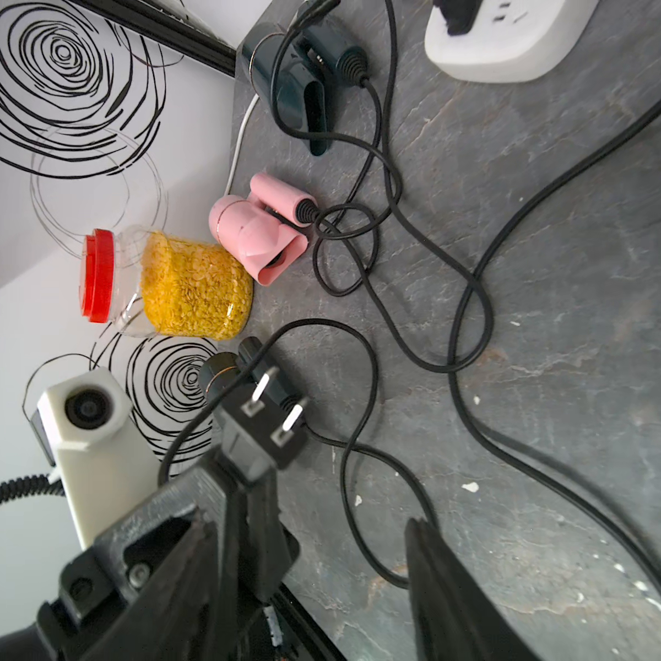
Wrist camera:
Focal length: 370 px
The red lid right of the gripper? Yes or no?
No.
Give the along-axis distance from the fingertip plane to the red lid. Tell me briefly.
352 mm in the pointing direction.
